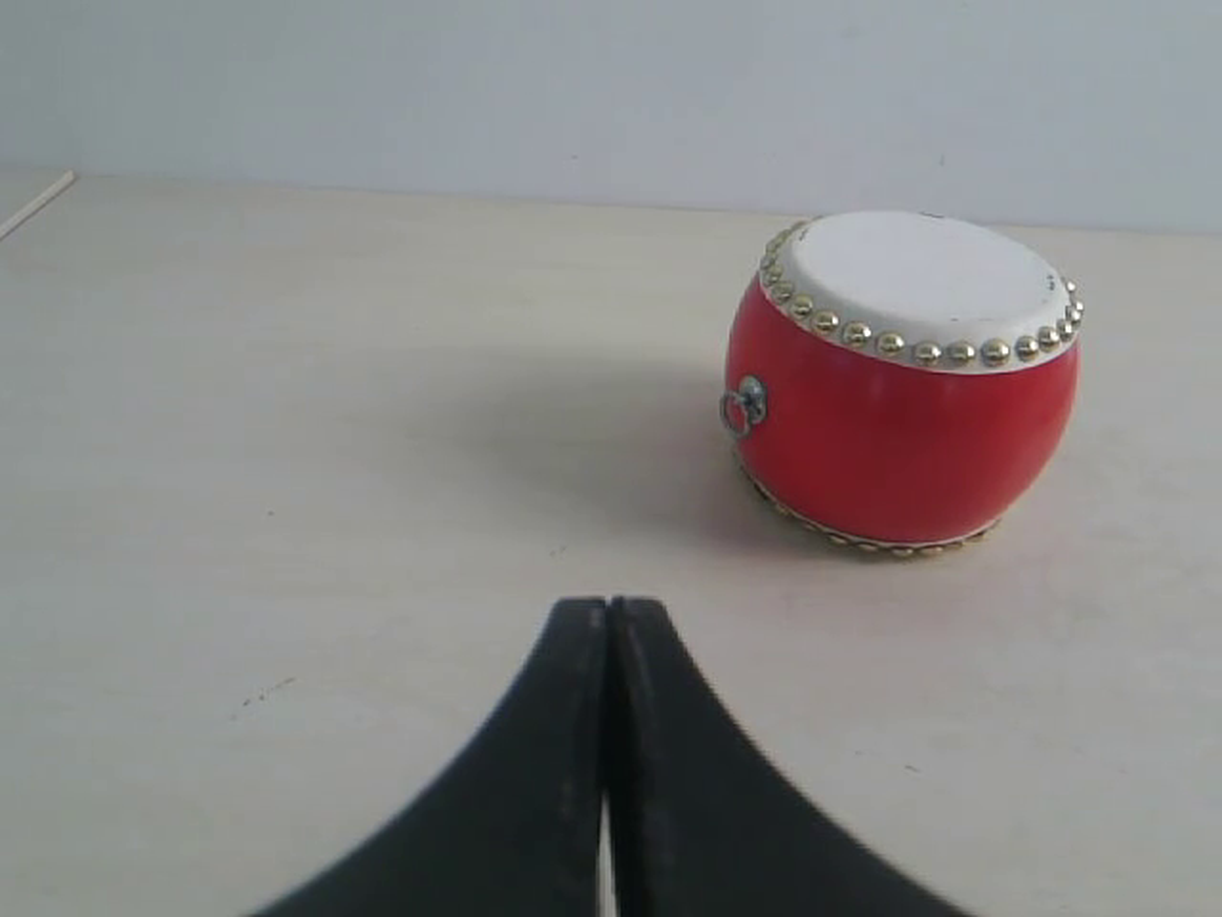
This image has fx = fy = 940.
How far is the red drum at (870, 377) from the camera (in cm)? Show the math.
True span ~ 13.1 cm
Edge pixels: (729, 354), (1069, 411)
Span in the image = sqrt((1069 - 729)**2 + (411 - 354)**2) = 345 px
Depth = focal length * true span / span in the image = 940 * 13.1 / 345 = 35.7 cm
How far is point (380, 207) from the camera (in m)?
0.670
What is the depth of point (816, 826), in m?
0.071
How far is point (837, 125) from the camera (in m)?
0.655
